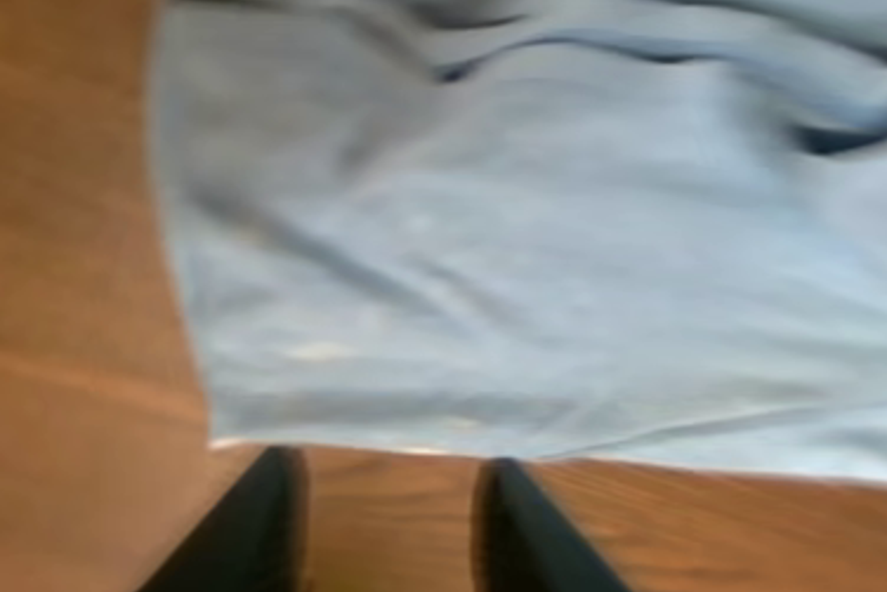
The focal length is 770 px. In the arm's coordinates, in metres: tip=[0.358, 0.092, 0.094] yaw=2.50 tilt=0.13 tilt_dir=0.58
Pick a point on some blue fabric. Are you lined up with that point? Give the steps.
Blue fabric: pixel (652, 79)
Going straight down, the gripper lands at: (414, 123)
Gap right in the image ≈ 0.052 m
Gap up in the image ≈ 0.014 m
Image right, in the arm's axes = (cos(yaw), sin(yaw)) = (cos(2.50), sin(2.50)) = (-0.801, 0.598)
Image up, in the arm's axes = (-sin(yaw), cos(yaw)) = (-0.598, -0.801)
Move = gap right * image right + gap up * image up = 0.052 * (-0.801, 0.598) + 0.014 * (-0.598, -0.801) = (-0.050, 0.020) m
Goal = tip + move = (0.358, 0.092) + (-0.050, 0.020) = (0.308, 0.112) m
Distance to move = sqrt((-0.050)^2 + 0.020^2) = 0.054 m
Lined up (within 0.02 m)? 0.054 >= 0.02, so no
